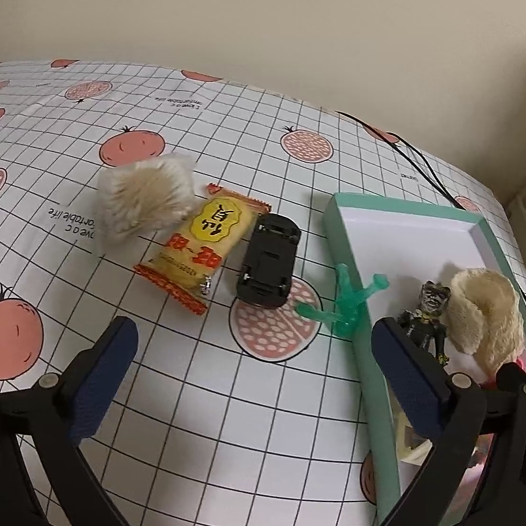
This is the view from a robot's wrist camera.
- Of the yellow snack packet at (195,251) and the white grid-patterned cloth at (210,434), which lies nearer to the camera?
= white grid-patterned cloth
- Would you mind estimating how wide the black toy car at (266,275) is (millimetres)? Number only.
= 34
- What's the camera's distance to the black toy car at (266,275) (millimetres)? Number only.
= 185
